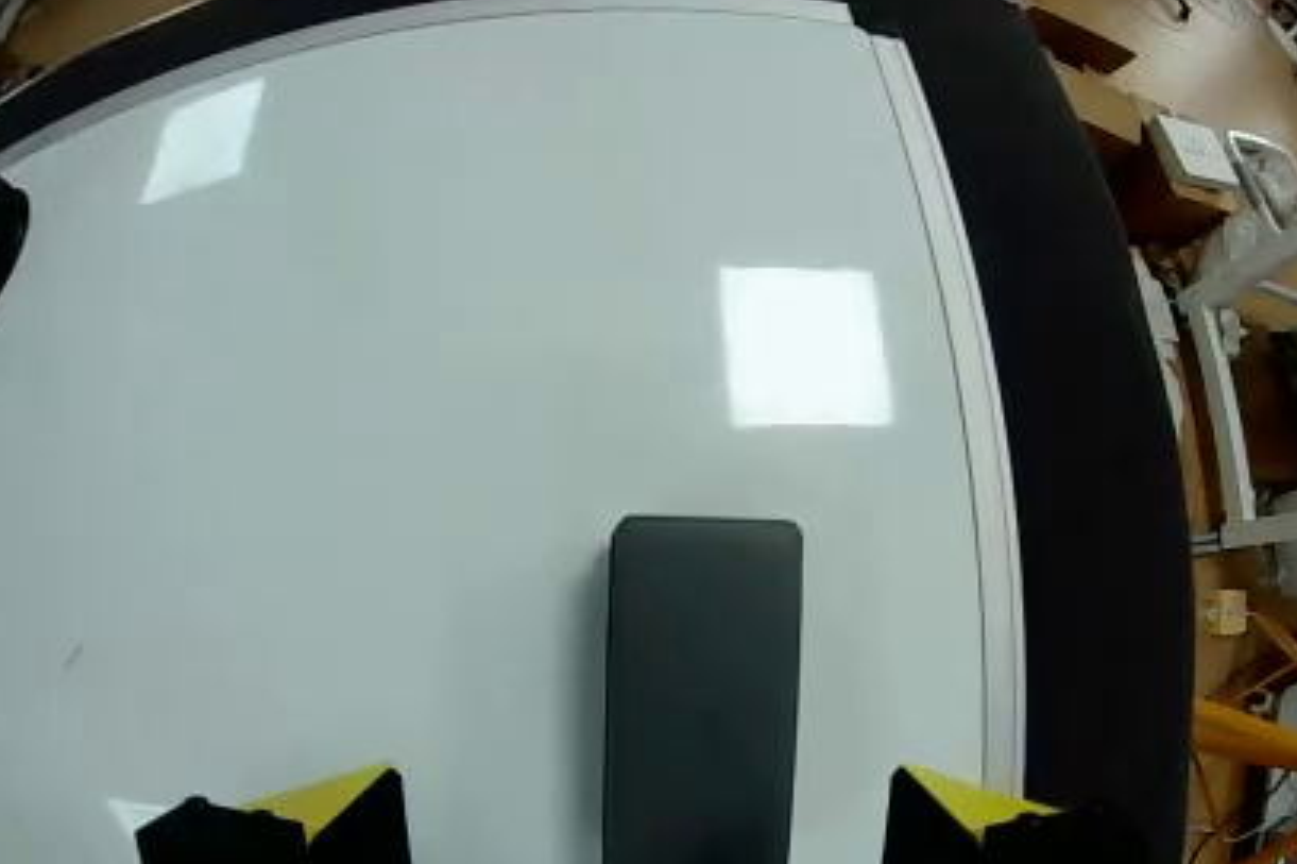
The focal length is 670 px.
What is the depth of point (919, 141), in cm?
21.9
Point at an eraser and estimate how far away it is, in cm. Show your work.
Pixel: (709, 722)
Opposite edges: (607, 723), (795, 728)
Size in the image = √((795 - 607)² + (728 - 723)²) = 188 px
Real size ≈ 4.6 cm
Distance from the camera = focal length · real size / size in the image = 670 · 4.6 / 188 = 16.4 cm
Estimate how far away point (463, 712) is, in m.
0.19
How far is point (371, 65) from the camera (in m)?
0.21
